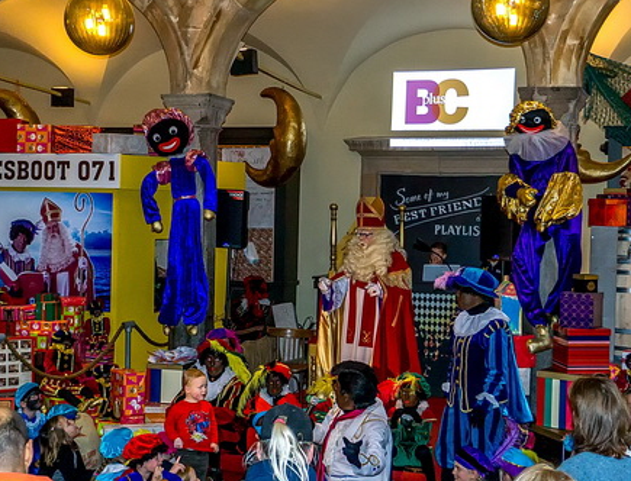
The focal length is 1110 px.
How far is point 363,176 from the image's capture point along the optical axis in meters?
13.6

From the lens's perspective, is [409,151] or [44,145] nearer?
[44,145]

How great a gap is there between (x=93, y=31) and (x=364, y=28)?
527 centimetres

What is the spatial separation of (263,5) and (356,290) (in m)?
2.52

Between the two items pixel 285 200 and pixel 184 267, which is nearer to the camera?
pixel 184 267

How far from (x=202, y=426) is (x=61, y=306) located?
346cm

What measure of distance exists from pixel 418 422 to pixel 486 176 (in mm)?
6196

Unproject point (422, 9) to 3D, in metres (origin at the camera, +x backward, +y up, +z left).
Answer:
(-12.28, 2.56, -1.19)

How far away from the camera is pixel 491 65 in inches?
514

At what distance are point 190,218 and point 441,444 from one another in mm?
3425

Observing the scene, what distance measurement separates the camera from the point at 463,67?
13166mm

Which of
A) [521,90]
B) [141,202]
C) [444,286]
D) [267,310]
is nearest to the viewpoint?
[444,286]

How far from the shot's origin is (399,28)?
12.9 m

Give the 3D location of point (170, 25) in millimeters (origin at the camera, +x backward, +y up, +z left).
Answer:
(-9369, 1809, 1217)

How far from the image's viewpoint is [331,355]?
30.3 ft

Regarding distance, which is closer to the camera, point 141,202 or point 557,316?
point 557,316

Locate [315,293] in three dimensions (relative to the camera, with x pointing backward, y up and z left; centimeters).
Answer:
(-1399, -67, 0)

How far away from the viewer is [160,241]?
465 inches

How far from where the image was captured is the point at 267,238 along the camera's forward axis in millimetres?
13931

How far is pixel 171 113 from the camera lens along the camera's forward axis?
9.04 meters

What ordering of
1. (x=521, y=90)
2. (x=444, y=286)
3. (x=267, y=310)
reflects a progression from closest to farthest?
1. (x=444, y=286)
2. (x=521, y=90)
3. (x=267, y=310)

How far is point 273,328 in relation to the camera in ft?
39.1

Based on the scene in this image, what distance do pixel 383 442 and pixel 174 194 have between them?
424 cm
